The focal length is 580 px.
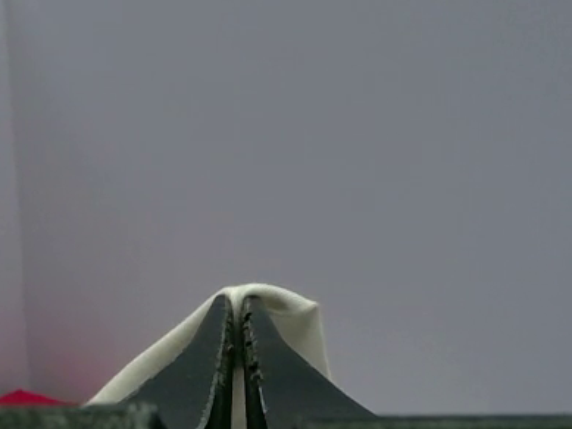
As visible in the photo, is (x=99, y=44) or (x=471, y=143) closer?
(x=471, y=143)

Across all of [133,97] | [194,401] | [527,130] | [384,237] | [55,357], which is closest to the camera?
[194,401]

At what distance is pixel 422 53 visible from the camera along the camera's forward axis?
2.588 feet

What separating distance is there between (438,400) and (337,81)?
1.626ft

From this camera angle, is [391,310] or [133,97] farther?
[133,97]

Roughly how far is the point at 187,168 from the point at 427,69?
414 millimetres

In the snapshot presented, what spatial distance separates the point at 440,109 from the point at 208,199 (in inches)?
15.56

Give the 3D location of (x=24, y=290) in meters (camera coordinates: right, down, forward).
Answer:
(-0.560, 0.162, 1.198)

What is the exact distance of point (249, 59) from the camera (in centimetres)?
88.8

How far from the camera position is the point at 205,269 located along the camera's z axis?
993mm

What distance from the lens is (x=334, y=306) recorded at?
911 mm

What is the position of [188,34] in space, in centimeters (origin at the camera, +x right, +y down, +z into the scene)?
(-15.6, -28.9, 92.2)

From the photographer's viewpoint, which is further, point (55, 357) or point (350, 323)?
point (55, 357)

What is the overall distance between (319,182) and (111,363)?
22.93 inches

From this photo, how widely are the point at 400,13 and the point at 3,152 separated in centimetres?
80.3

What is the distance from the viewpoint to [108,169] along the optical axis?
1037 mm

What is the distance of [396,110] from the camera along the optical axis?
2.680 feet

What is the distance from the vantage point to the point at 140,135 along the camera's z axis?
0.996 metres

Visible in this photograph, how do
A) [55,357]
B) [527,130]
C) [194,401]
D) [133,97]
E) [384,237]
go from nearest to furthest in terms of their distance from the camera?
1. [194,401]
2. [527,130]
3. [384,237]
4. [133,97]
5. [55,357]

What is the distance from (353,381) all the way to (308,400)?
882 millimetres

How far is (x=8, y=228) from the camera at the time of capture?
45.35 inches

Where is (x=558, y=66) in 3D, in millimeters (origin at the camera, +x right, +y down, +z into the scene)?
(333, -181, 731)

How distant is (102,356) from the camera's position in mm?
1134
